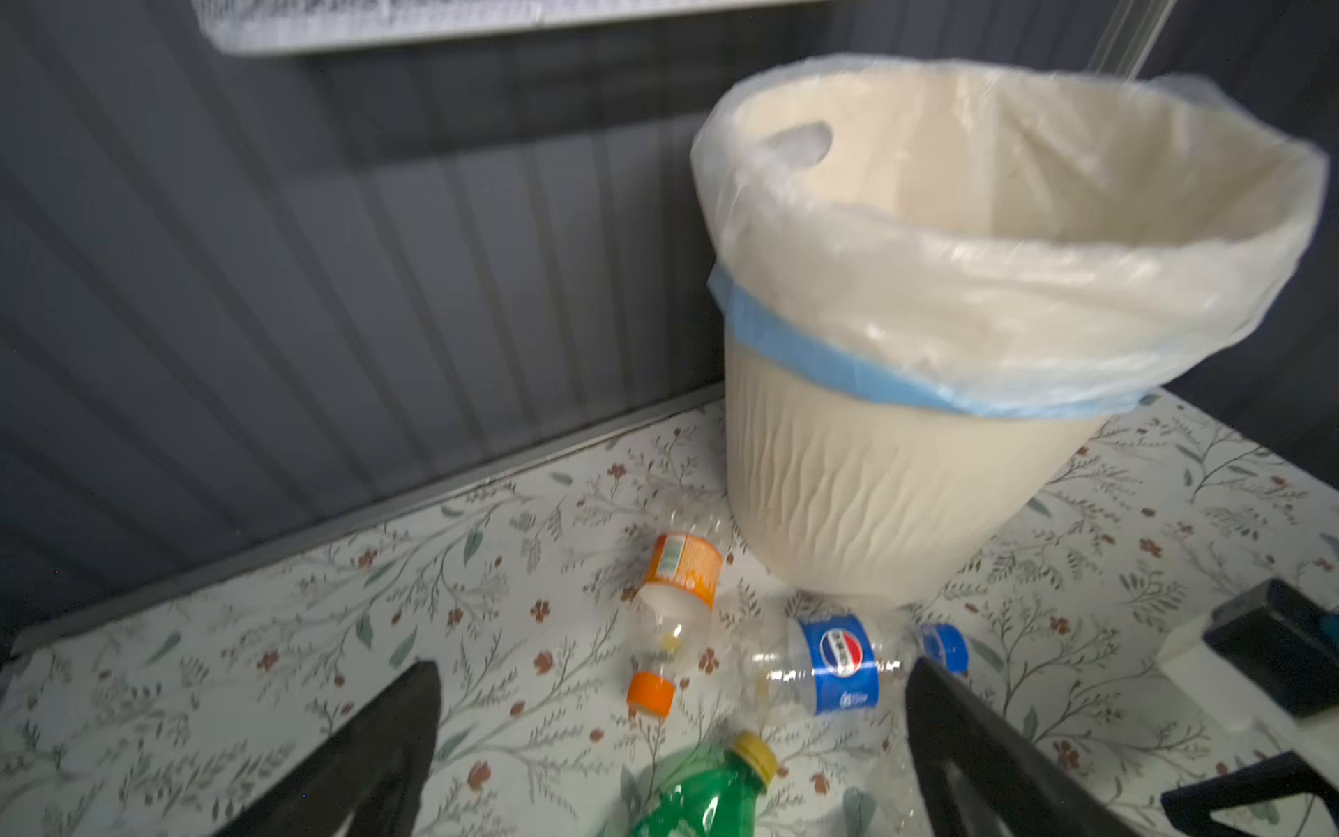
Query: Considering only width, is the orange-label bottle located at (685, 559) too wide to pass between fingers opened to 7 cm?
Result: no
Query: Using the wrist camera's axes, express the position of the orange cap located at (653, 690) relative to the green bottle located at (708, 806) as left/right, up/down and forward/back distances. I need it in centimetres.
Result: 3.4 cm to the left; 4.7 cm up; 3.2 cm forward
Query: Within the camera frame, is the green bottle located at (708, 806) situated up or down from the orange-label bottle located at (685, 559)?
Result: down
